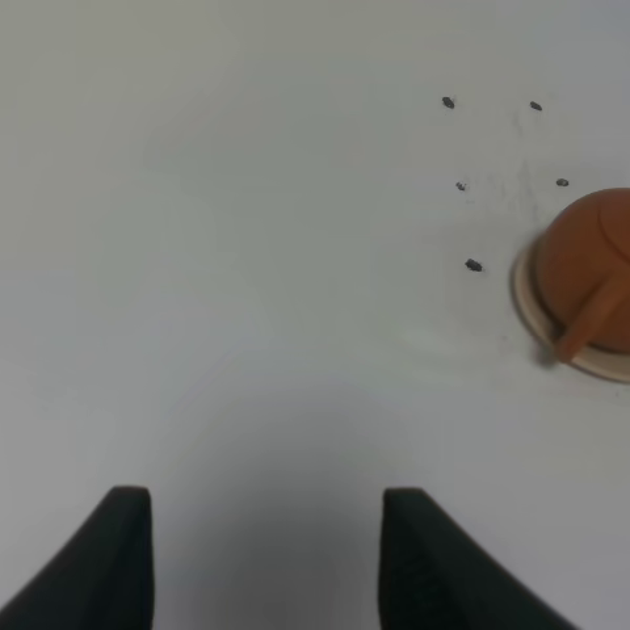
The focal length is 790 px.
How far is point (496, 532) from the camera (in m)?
0.355
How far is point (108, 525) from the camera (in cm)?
10.4
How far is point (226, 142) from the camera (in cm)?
50.1
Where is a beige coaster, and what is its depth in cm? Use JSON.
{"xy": [625, 368], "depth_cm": 40.4}
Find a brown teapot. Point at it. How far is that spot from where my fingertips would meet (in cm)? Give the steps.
Where the fingertips would meet: pixel (272, 511), depth ≈ 12.4 cm
Brown teapot: pixel (601, 250), depth ≈ 38.0 cm
Ahead = object depth - fingertip depth = 38.0 - 12.4 = 25.6 cm
Right of the fingertips ≈ 16.3 cm
Down from the fingertips ≈ -6.2 cm
Straight-line distance = √(ahead² + right² + down²) = √(25.6² + 16.3² + (-6.2)²) = 31.0 cm
